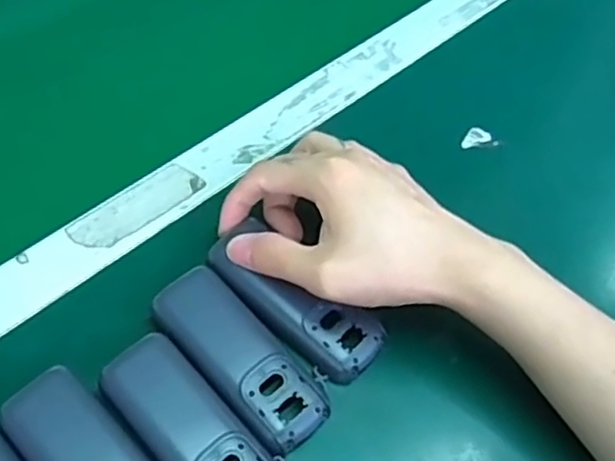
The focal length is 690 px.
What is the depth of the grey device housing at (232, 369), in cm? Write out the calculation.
Edges: (174, 281), (312, 434)
Actual size ~ 10.9 cm
Size in pixels = sqrt((312 - 174)**2 + (434 - 281)**2) = 206 px
Distance from the camera = focal length * actual size / size in pixels = 690 * 10.9 / 206 = 36.5 cm
